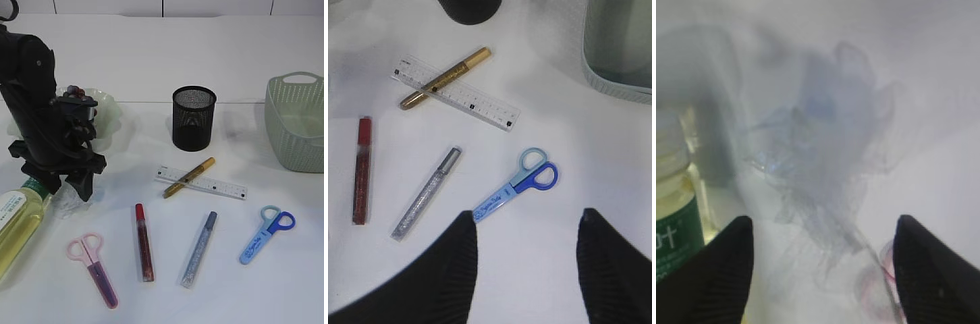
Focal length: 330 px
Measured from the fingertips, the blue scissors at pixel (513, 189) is 0.274 metres away.
